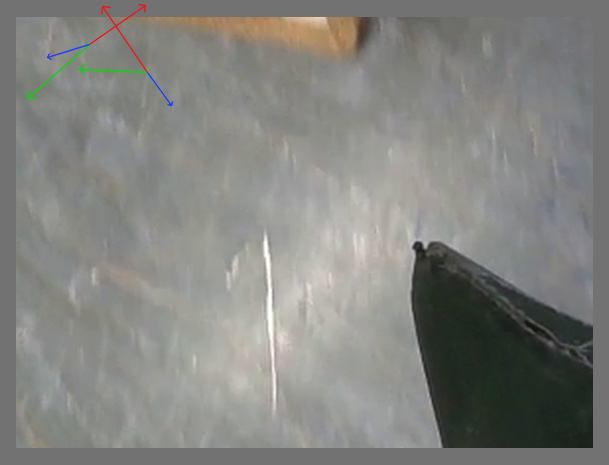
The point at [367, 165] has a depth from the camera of 28.9 centimetres.
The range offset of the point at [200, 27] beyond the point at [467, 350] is 19.3 centimetres.
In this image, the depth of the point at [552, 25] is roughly 26.3 centimetres.
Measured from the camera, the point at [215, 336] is 31.5 centimetres away.
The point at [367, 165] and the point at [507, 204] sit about 5.1 centimetres from each other.
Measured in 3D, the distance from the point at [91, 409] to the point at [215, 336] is 7.4 centimetres.
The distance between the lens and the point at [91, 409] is 34.0 centimetres.
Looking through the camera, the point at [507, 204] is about 27.0 centimetres away.
